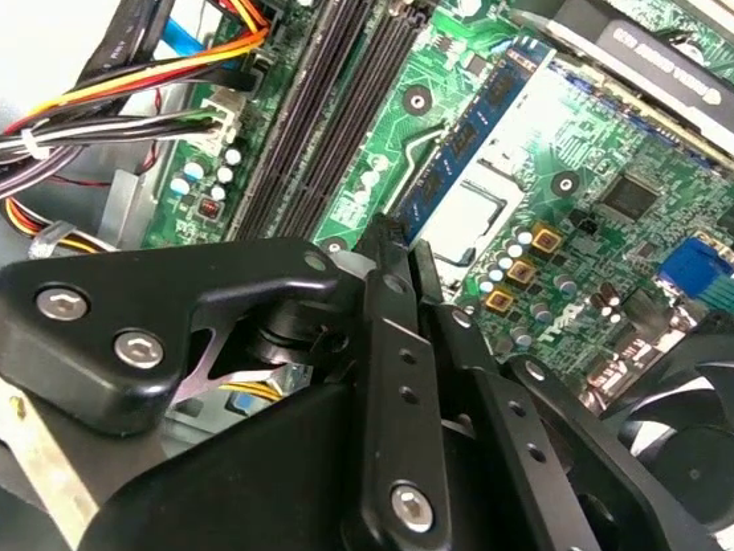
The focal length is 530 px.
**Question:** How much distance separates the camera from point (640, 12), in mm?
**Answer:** around 195 millimetres

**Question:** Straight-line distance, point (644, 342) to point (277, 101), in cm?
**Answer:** around 21.3 centimetres

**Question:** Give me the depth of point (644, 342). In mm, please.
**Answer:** around 268 millimetres

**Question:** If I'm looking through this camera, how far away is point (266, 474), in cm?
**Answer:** around 6.8 centimetres

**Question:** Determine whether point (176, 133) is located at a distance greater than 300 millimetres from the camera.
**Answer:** no

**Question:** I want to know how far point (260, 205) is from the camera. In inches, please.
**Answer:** around 9.0 inches

